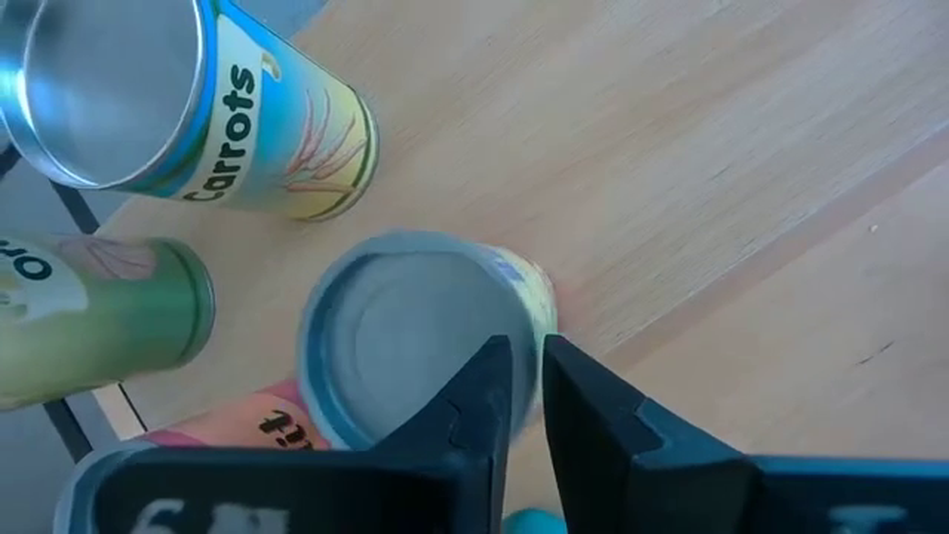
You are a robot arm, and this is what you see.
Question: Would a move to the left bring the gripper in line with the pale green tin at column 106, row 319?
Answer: Yes

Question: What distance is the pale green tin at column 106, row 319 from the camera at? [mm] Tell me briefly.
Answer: Approximately 187 mm.

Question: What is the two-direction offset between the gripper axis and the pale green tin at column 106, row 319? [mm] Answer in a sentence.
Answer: Move the gripper 157 mm to the left and 26 mm down.

